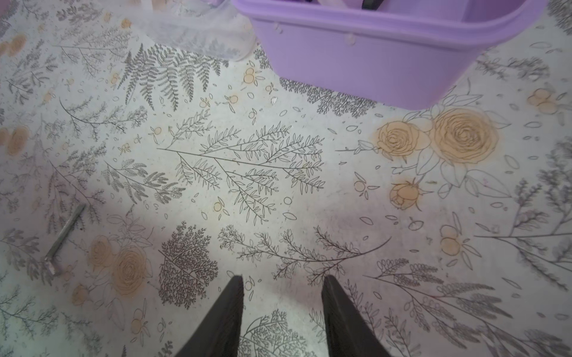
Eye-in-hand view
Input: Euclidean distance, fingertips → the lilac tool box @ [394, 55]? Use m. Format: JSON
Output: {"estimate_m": 0.125}
